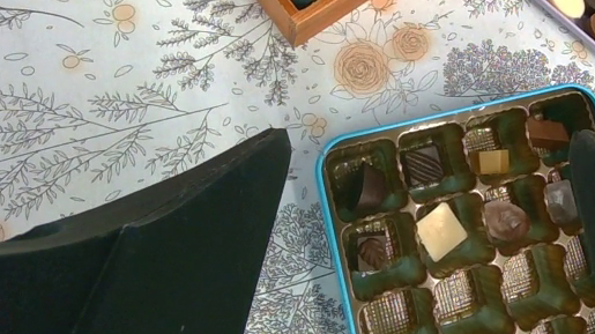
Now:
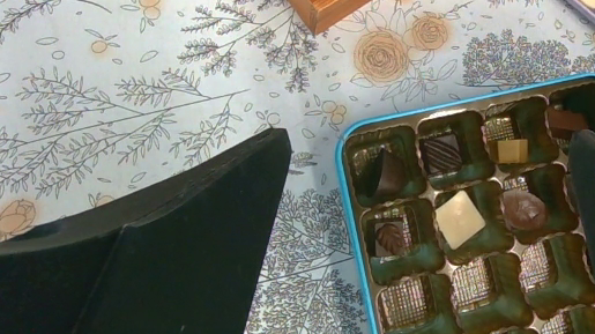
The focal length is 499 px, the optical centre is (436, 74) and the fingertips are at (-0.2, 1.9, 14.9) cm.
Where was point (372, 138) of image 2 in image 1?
[353, 151]
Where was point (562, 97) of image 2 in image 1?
[542, 107]
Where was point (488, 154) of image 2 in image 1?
[469, 166]
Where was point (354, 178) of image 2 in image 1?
[334, 192]
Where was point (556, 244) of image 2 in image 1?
[537, 254]
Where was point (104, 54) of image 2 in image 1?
[76, 70]
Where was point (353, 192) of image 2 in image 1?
[334, 207]
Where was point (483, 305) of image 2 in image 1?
[466, 317]
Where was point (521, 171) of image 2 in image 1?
[502, 183]
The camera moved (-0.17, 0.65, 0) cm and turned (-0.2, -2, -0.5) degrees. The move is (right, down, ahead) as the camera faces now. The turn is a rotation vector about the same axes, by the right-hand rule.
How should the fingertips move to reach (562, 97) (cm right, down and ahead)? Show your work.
In image 1: (542, 107)
Lens distortion: small, but the shift is too small to rely on once the turn is undone
Depth by eye ≈ 32.2 cm
Right of the camera = (x - centre x) · depth / focal length = (562 - 436) · 32.2 / 499 = 8.1 cm
Down from the camera = (y - centre y) · depth / focal length = (97 - 74) · 32.2 / 499 = 1.5 cm
Offset = (right, down, depth) - fingertips = (8.1, 1.5, 32.2) - (-0.2, 1.9, 14.9) = (8.3, -0.4, 17.3) cm
Would the fingertips close on that exact spot? no
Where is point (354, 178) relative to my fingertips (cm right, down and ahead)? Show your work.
In image 1: (334, 192)
Lens distortion: small
Corrected for the turn = (334, 192) rotated by (0.2, 2, 0.5) degrees = (351, 189)
Parallax in y = 189 - 178 = 11 px
Pixels from centre = 189 - 74 = 115 px
Depth = (focal length · move down - pixels from centre · move ahead) / parallax = (499 · 0.65 - 115 · 0) / 11 = (324.35 - 0) / 11 = 324.35 / 11 = 29.5 cm
Right of the camera = (x - centre x) · depth / focal length = (354 - 436) · 29.5 / 499 = -4.8 cm
Down from the camera = (y - centre y) · depth / focal length = (178 - 74) · 29.5 / 499 = 6.1 cm
Offset = (right, down, depth) - fingertips = (-4.8, 6.1, 29.5) - (-0.2, 1.9, 14.9) = (-4.6, 4.2, 14.6) cm
Would the fingertips close on that exact spot? no
